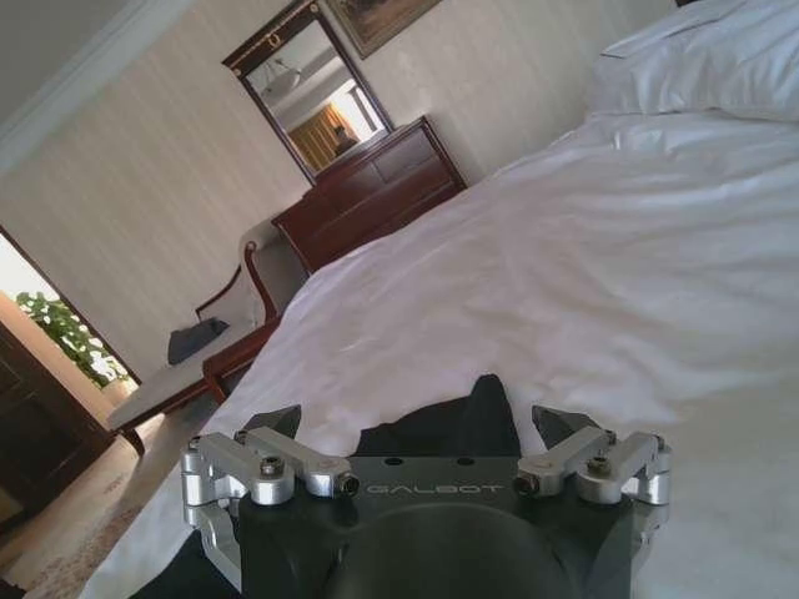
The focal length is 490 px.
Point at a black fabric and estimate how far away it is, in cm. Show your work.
Location: (187, 342)
Edges: (168, 353), (217, 319)
Size in the image = sqrt((217 - 168)^2 + (353 - 319)^2) = 60 px
Actual size: about 44.4 cm
Distance = focal length * actual size / size in the image = 490 * 44.4 / 60 = 362.6 cm
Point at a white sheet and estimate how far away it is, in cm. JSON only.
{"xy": [617, 275], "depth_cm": 52.0}
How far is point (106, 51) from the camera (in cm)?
325.7
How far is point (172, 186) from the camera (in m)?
3.572
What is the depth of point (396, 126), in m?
3.243
